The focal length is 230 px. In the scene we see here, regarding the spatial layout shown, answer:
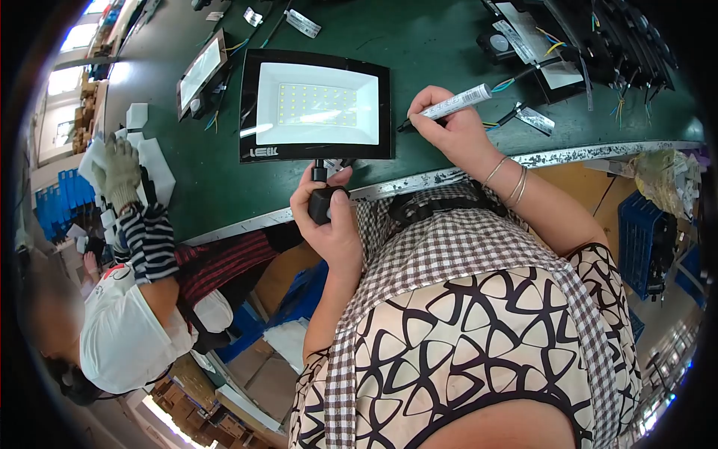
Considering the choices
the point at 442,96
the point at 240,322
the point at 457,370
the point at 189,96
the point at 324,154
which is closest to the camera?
the point at 457,370

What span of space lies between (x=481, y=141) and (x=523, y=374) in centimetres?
22.1

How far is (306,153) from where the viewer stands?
240 mm

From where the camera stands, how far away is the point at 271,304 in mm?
1436

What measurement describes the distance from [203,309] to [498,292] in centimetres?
57.2

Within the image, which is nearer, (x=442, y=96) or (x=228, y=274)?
(x=442, y=96)

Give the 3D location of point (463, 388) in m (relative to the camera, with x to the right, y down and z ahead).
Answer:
(0.067, 0.114, 0.119)

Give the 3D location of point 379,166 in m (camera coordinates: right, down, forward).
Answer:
(0.019, -0.083, 0.323)

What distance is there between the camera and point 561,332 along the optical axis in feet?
0.344

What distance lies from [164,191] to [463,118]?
72.3 cm

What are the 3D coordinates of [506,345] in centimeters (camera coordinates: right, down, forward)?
(10.4, 9.0, 13.1)

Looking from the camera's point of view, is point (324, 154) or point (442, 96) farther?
point (324, 154)

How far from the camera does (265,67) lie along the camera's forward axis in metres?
0.184

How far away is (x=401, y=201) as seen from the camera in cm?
37.4

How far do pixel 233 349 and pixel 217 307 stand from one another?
1.159 metres

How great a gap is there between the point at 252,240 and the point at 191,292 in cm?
26.7

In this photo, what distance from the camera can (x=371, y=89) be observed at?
0.846ft

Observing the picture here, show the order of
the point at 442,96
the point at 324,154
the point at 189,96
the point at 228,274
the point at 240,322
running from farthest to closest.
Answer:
the point at 240,322
the point at 228,274
the point at 189,96
the point at 324,154
the point at 442,96

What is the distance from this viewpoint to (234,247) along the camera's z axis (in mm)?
551

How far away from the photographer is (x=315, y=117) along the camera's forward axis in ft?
0.783

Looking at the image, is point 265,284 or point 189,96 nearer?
point 189,96

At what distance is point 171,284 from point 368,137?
17.14 inches

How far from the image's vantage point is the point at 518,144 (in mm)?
258
